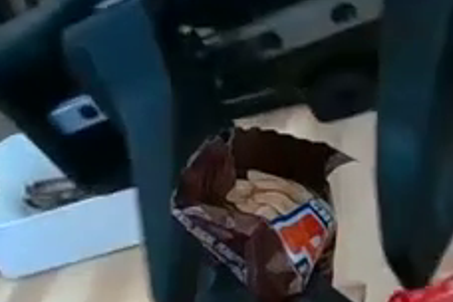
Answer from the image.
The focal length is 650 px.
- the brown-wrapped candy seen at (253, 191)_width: 2.7 centimetres
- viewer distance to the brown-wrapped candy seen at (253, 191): 10.7 centimetres
